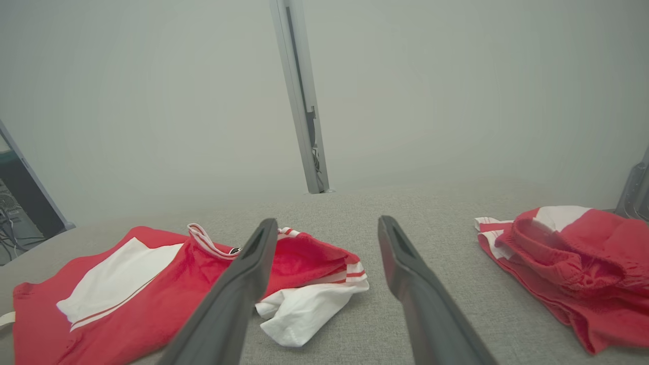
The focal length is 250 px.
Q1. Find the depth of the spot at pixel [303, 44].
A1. Along the camera's viewing axis, the spot at pixel [303, 44] is 62.6 cm out.

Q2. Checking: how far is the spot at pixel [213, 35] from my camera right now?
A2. From where the picture was taken, the spot at pixel [213, 35] is about 62.5 cm away.

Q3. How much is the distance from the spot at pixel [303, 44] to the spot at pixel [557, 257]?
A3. Between the spot at pixel [303, 44] and the spot at pixel [557, 257], the distance is 66.3 cm.

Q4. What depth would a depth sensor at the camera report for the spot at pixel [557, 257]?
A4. From the lens, the spot at pixel [557, 257] is about 20.0 cm away.

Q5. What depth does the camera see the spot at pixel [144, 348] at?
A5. Measured from the camera, the spot at pixel [144, 348] is 22.4 cm away.

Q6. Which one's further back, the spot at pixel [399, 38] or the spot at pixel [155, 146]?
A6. Between the spot at pixel [155, 146] and the spot at pixel [399, 38], the one that lies farther from the camera is the spot at pixel [155, 146].

